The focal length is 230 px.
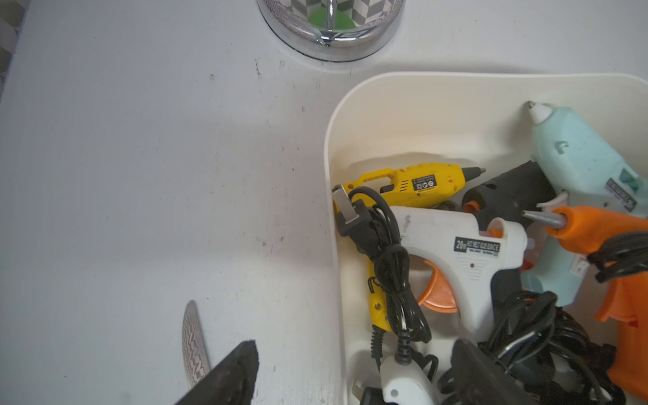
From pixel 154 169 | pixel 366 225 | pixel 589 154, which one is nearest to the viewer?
pixel 366 225

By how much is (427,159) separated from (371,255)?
117 millimetres

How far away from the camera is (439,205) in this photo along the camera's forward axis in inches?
7.45

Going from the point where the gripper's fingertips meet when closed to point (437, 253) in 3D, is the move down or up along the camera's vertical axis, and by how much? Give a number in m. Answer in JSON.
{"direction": "up", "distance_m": 0.023}

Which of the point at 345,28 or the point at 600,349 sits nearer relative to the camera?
the point at 600,349

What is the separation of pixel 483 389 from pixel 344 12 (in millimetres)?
283

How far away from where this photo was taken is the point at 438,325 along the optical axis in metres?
0.194

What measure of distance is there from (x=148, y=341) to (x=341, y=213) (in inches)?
7.27

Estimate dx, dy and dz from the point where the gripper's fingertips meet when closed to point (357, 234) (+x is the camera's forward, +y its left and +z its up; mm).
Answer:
(50, -14, 36)

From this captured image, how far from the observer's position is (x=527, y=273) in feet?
0.568

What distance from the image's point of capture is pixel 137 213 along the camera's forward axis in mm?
194

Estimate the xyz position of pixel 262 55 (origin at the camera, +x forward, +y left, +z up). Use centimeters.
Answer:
(22.9, 7.4, 14.7)

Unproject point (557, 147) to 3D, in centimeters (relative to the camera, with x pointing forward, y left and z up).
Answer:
(16.9, -16.6, 4.4)

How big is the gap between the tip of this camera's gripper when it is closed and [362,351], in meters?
0.115

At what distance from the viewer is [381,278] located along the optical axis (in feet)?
0.487

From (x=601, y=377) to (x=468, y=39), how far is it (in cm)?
30.7

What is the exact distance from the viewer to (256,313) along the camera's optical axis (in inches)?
7.45

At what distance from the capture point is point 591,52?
0.275 metres

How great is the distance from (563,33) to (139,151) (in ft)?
1.583

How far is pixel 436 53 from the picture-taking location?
0.250 m

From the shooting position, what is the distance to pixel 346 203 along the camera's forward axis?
0.471ft

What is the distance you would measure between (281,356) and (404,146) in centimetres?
20.4

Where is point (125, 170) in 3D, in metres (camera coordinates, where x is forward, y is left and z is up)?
(0.199, 0.185, 0.033)

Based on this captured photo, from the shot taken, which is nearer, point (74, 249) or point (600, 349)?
point (600, 349)

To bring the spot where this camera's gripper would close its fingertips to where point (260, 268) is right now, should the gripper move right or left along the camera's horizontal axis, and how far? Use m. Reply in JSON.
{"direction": "left", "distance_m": 0.065}

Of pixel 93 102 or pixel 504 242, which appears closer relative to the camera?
pixel 504 242

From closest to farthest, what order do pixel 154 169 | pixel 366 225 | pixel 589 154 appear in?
pixel 366 225
pixel 589 154
pixel 154 169
